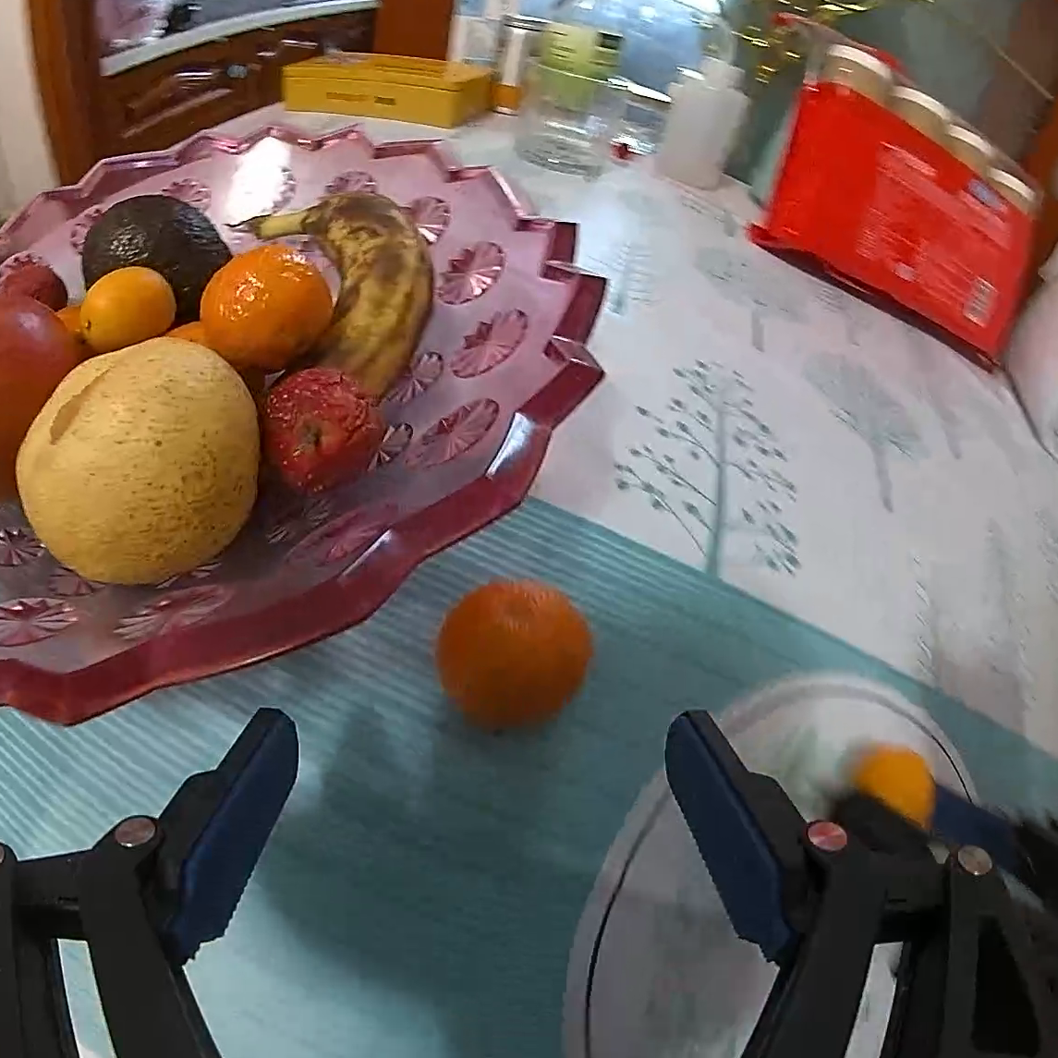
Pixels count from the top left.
The loose tangerine lies, in relation to the small orange citrus, on the right side of it in the image.
Carrying the small orange citrus to the wrinkled small red fruit at (322, 429) means a horizontal move to the right in the frame.
the on-screen vertical direction for getting the loose tangerine to the wrinkled small red fruit at (322, 429) is up
Sliding the loose tangerine over to the small orange citrus would move it in the image in this vertical direction: up.
